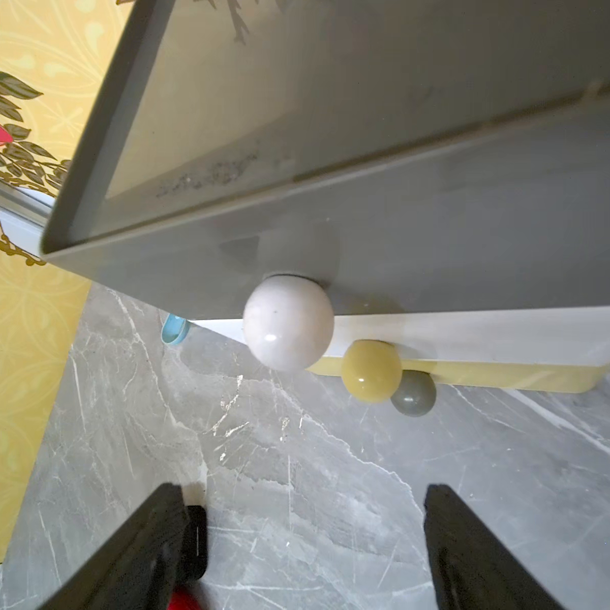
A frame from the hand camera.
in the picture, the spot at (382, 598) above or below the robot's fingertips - Below.
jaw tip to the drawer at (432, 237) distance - 74 mm.
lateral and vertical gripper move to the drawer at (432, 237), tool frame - Right 29 mm, up 67 mm.
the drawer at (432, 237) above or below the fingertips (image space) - Above.
